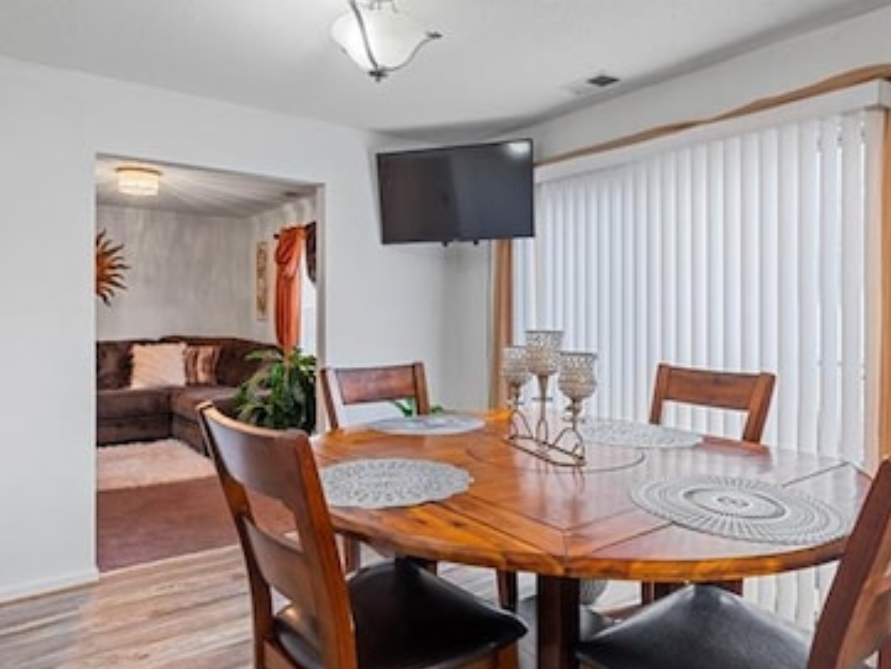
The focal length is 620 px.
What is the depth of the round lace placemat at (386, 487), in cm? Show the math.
Edges: (322, 486), (471, 480)
Physical span ≈ 32.0 cm
Span in pixels = sqrt((471 - 322)^2 + (486 - 480)^2) = 149 px
Depth = focal length * physical span / span in pixels = 620 * 32.0 / 149 = 133.2 cm
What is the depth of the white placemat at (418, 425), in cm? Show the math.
Edges: (366, 425), (484, 425)
Physical span ≈ 37.6 cm
Span in pixels = 484 - 366 = 118 px
Depth = focal length * physical span / span in pixels = 620 * 37.6 / 118 = 197.6 cm
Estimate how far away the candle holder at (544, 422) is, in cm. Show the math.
Edges: (549, 329), (550, 463)
Physical span ≈ 36.3 cm
Span in pixels = sqrt((550 - 549)^2 + (463 - 329)^2) = 134 px
Depth = focal length * physical span / span in pixels = 620 * 36.3 / 134 = 168.0 cm
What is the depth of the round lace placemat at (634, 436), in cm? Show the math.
Edges: (580, 430), (702, 441)
Physical span ≈ 35.7 cm
Span in pixels = sqrt((702 - 580)^2 + (441 - 430)^2) = 122 px
Depth = focal length * physical span / span in pixels = 620 * 35.7 / 122 = 181.4 cm
